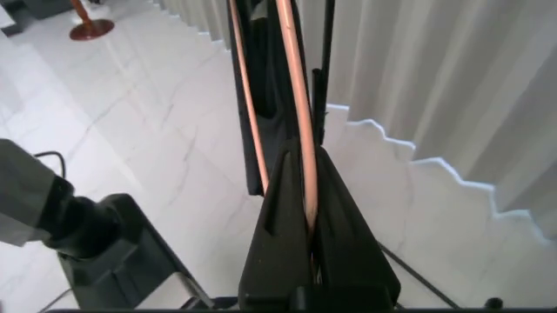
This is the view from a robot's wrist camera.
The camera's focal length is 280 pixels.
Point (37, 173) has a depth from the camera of 35cm.
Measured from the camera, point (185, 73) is 209cm away.
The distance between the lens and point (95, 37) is 257cm.
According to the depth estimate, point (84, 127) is 179cm from the camera.
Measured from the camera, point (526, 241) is 114cm away.
